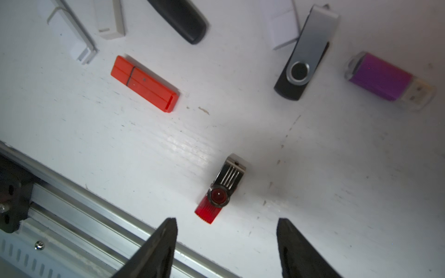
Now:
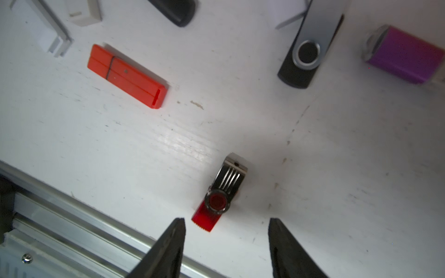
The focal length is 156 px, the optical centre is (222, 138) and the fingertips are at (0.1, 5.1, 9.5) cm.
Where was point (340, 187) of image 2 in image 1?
[326, 187]
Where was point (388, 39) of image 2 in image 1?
[365, 64]
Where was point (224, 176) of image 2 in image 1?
[225, 174]
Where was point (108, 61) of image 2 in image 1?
[129, 71]
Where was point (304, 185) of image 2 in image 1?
[296, 184]
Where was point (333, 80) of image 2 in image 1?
[321, 94]
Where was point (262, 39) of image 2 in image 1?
[262, 58]
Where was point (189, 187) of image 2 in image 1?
[193, 183]
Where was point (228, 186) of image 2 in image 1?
[228, 182]
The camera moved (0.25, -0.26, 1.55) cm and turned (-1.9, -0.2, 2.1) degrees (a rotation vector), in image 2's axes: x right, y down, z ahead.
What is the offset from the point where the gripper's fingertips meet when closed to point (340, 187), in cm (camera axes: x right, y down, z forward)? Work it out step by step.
In image 1: (326, 187)
Lens distortion: small, but non-square pixels can throw off triangulation
Depth by eye ≈ 10.6 cm
Right of the camera ≈ 8.0 cm
Down from the camera ≈ 3.1 cm
From the fingertips = (right, down, depth) - fingertips = (8.0, 3.1, 10.6) - (0.1, 5.1, 9.5) = (7.9, -2.0, 1.1) cm
Would the fingertips close on that exact spot? no
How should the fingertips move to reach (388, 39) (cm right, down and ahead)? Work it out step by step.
In image 1: (365, 64)
Lens distortion: small
Corrected for the turn = (365, 64) rotated by (1.9, 0.2, -2.1) degrees = (366, 52)
Disparity in x = 366 - 388 = -22 px
Pixels from centre = 366 - 222 = 144 px
Depth = (focal length · move right - pixels from centre · move ahead) / disparity = (156 · 0.25 - 144 · 1.55) / (-22) = (39 - 223.2) / (-22) = -184.2 / (-22) = 8.4 cm
Right of the camera ≈ 8.9 cm
Down from the camera ≈ -4.9 cm
From the fingertips = (right, down, depth) - fingertips = (8.9, -4.9, 8.4) - (0.1, 5.1, 9.5) = (8.8, -10.0, -1.1) cm
Would the fingertips close on that exact spot? no
